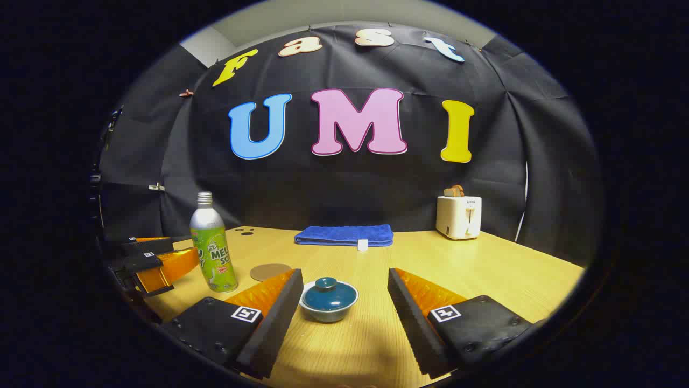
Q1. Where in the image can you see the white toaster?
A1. 458,216

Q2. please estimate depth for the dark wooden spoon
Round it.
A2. I don't see any dark wooden spoon in this image.

